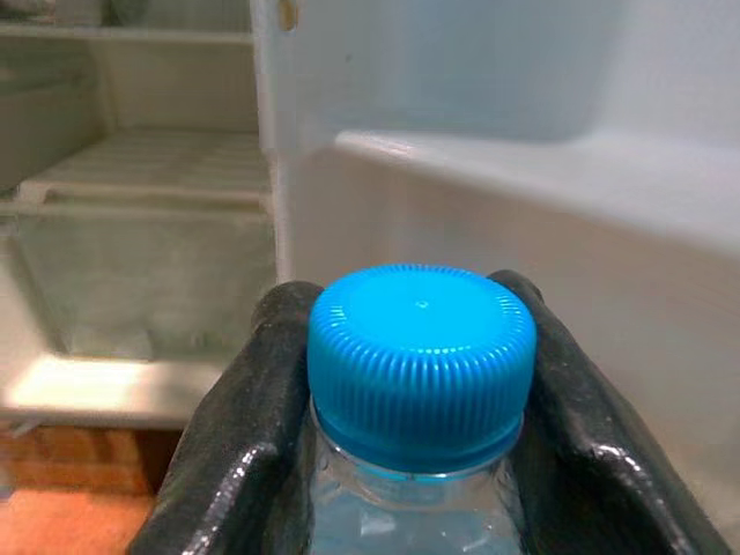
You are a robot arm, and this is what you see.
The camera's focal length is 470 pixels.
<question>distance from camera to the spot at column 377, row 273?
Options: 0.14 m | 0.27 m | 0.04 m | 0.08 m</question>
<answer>0.08 m</answer>
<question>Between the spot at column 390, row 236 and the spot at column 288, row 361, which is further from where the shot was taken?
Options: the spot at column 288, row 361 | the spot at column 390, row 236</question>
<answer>the spot at column 390, row 236</answer>
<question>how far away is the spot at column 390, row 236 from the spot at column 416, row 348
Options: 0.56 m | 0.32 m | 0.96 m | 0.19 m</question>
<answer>0.19 m</answer>
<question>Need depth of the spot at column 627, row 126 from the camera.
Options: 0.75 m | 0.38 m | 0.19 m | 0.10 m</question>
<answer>0.19 m</answer>
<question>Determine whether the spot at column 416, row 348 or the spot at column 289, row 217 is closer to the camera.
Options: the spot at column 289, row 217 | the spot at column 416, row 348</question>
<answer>the spot at column 416, row 348</answer>
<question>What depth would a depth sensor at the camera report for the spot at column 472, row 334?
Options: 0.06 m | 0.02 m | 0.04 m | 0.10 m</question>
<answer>0.06 m</answer>
